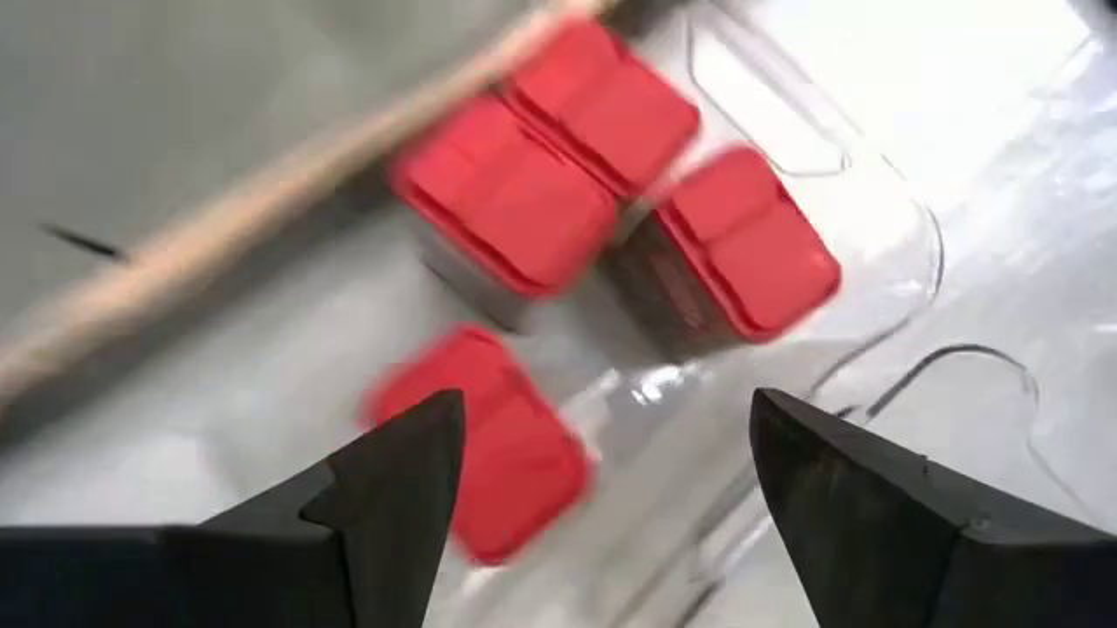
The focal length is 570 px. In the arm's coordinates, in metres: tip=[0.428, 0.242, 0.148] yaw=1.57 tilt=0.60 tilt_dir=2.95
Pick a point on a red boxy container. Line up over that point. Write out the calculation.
Red boxy container: pixel (723, 269)
Where the gripper would land: (570, 430)
Offset right in the image: about 0.052 m
Offset up in the image: about 0.053 m
Image right, in the arm's axes = (cos(yaw), sin(yaw)) = (cos(1.57), sin(1.57)) = (0.001, 1.000)
Image up, in the arm's axes = (-sin(yaw), cos(yaw)) = (-1.000, 0.001)
Move = offset right * image right + offset up * image up = 0.052 * (0.001, 1.000) + 0.053 * (-1.000, 0.001) = (-0.053, 0.052) m
Target = tip + move = (0.428, 0.242) + (-0.053, 0.052) = (0.375, 0.294) m
Distance to move = sqrt((-0.053)^2 + 0.052^2) = 0.074 m
Lined up before moving (within 0.02 m)? 0.074 >= 0.02, so no
